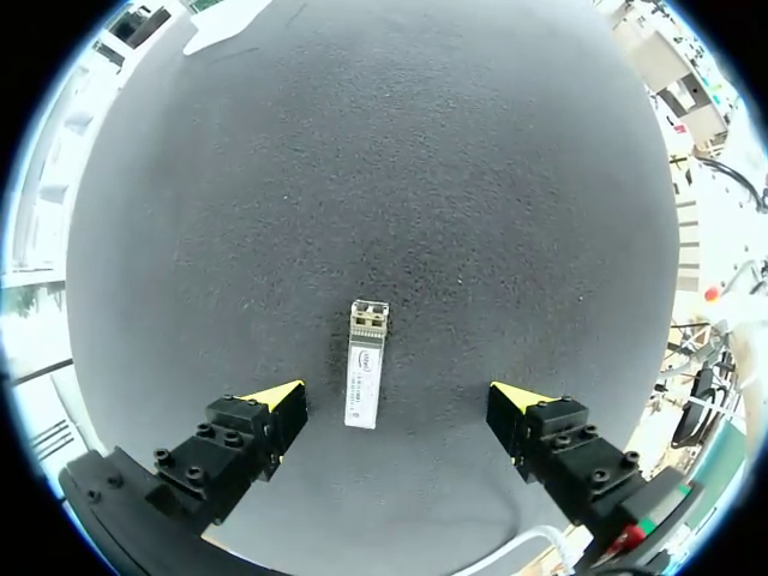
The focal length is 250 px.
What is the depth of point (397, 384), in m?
0.100
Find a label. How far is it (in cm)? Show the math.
Pixel: (364, 384)
Edges: (347, 386), (379, 388)
Size in the image = sqrt((379 - 347)**2 + (388 - 386)**2) = 32 px
Real size ~ 1.3 cm
Distance from the camera = focal length * real size / size in the image = 250 * 1.3 / 32 = 10.2 cm
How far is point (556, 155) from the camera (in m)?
0.089
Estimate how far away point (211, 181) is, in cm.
9.3
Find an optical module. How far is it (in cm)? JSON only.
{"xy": [366, 319], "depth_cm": 9.2}
